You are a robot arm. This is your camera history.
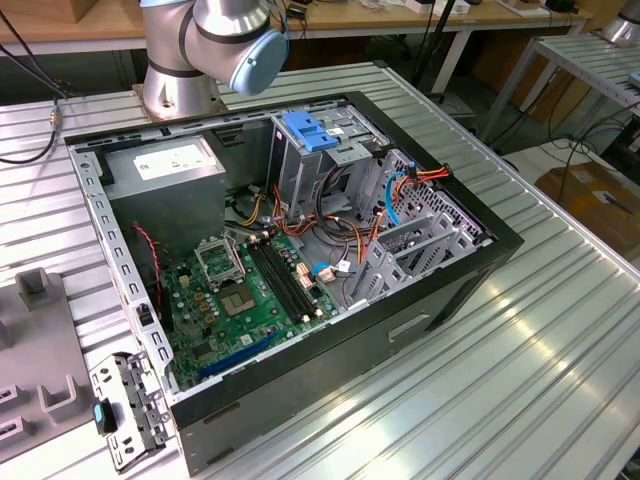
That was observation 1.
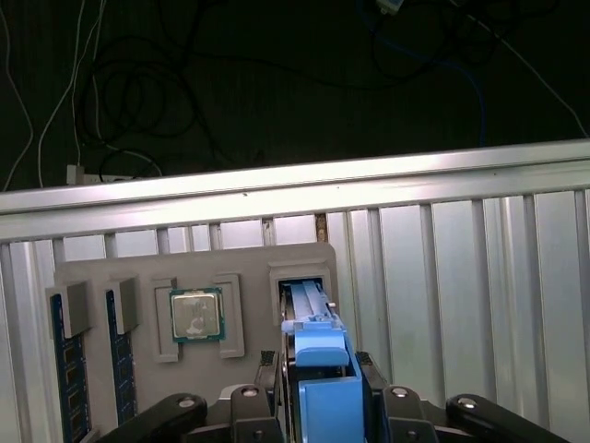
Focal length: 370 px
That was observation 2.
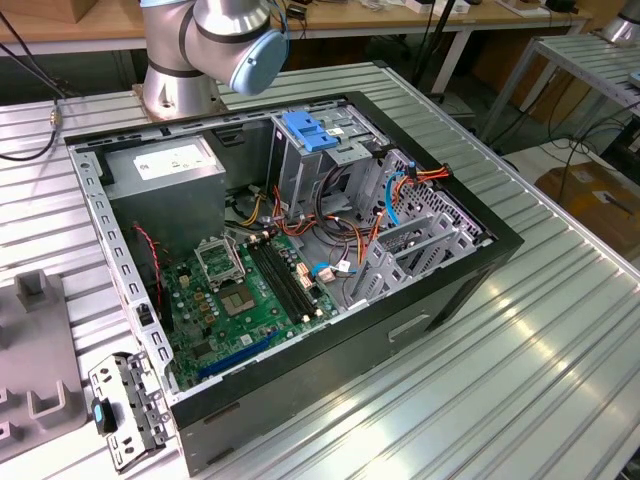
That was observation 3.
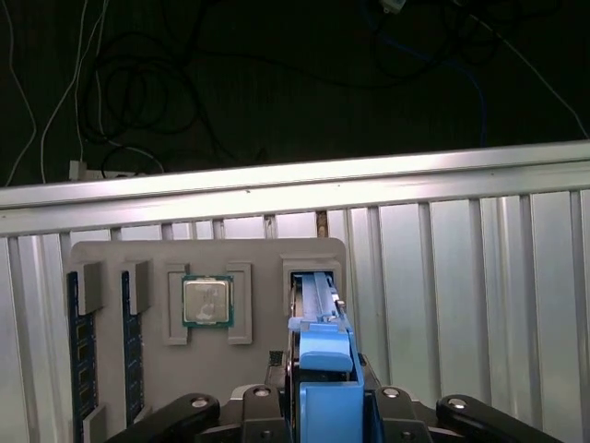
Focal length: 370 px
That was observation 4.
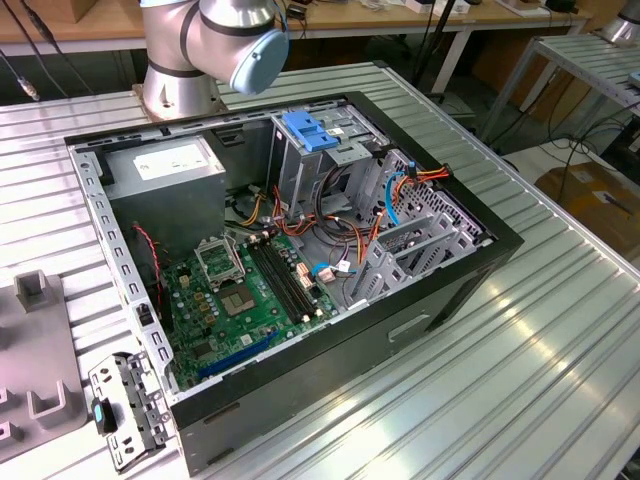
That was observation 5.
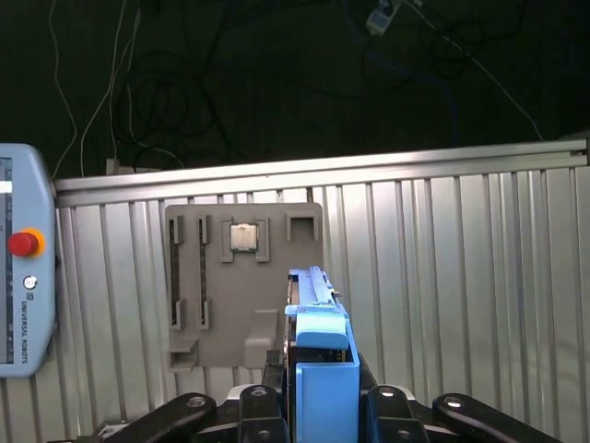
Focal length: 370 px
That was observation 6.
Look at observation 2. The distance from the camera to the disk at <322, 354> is 0.117 m.
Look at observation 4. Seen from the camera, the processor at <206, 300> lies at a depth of 0.263 m.
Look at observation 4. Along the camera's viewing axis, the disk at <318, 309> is 0.166 m out.
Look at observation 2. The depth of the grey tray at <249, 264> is 0.268 m.
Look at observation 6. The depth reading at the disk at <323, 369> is 0.114 m.
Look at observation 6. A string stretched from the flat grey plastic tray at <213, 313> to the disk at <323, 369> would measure 0.397 m.
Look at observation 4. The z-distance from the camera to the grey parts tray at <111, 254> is 0.273 m.
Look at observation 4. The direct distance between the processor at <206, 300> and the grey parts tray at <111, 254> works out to 0.082 m.
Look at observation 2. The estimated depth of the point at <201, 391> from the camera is 0.271 m.
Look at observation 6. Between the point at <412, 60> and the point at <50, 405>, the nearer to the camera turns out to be the point at <50, 405>.
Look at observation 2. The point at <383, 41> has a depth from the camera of 1.097 m.
